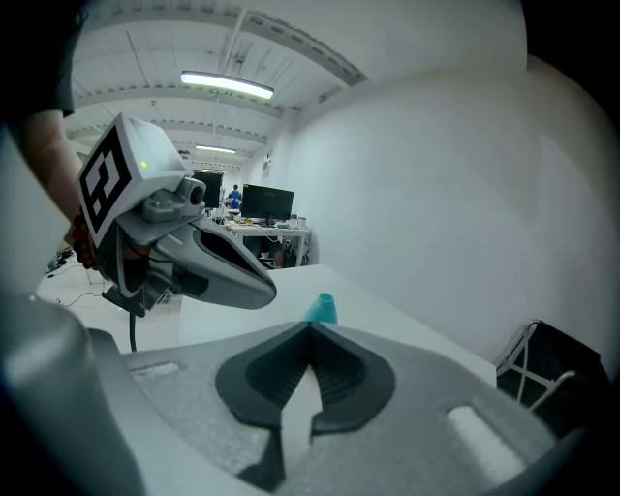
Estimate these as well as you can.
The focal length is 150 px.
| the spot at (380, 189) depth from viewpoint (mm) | 1152 |
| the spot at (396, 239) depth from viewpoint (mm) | 1075 |
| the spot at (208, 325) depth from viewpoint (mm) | 267 |
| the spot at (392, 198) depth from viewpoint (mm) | 1070 |
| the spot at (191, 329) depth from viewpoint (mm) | 235 |
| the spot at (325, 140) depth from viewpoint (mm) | 1629 |
